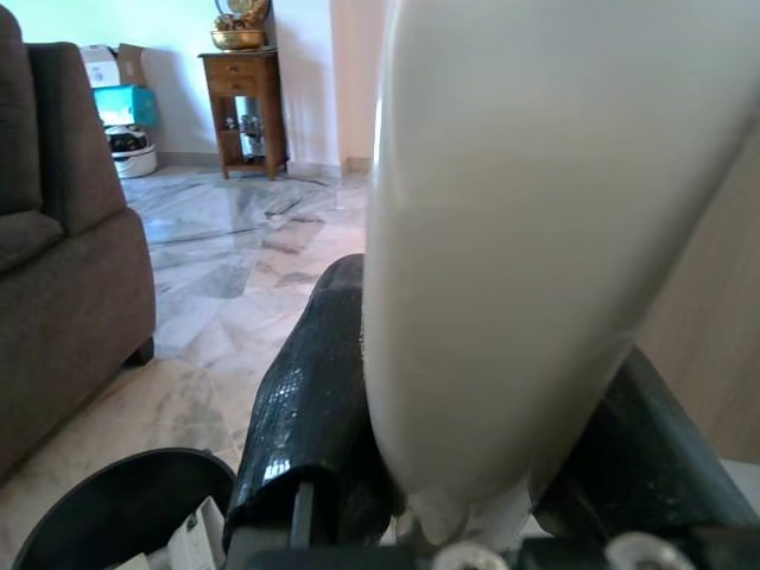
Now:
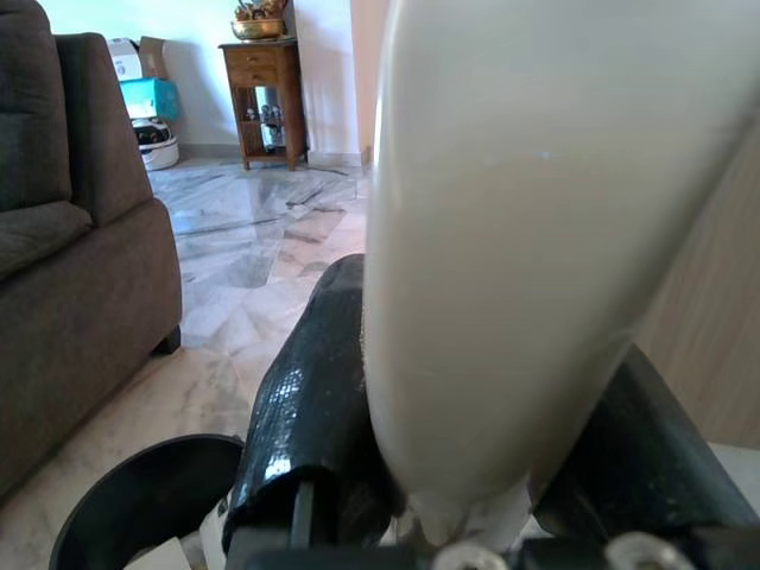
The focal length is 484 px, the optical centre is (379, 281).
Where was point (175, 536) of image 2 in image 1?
[141, 552]
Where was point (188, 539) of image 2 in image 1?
[155, 556]
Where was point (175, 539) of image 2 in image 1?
[141, 556]
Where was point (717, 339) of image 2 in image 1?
[680, 350]
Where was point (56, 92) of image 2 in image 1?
[27, 100]
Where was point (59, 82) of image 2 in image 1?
[31, 91]
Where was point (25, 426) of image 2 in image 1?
out of view
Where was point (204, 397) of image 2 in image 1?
[177, 409]
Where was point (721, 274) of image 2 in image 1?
[682, 288]
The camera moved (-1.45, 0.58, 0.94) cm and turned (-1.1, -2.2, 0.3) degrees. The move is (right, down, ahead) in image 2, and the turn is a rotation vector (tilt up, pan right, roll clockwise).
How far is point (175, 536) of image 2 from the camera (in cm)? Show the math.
Same point in image 1: (141, 552)
Lens distortion: small
Without the rotation = (141, 552) rotated by (1.1, 2.2, -0.3) degrees = (167, 536)
Disparity in x = 167 − 175 = -8 px, too small to triangulate
Depth ≈ 76.0 cm
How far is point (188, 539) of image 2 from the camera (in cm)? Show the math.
Same point in image 1: (155, 556)
Lens distortion: small
Without the rotation = (155, 556) rotated by (1.1, 2.2, -0.3) degrees = (181, 541)
Disparity in x = 181 − 188 = -7 px, too small to triangulate
Depth ≈ 76.4 cm
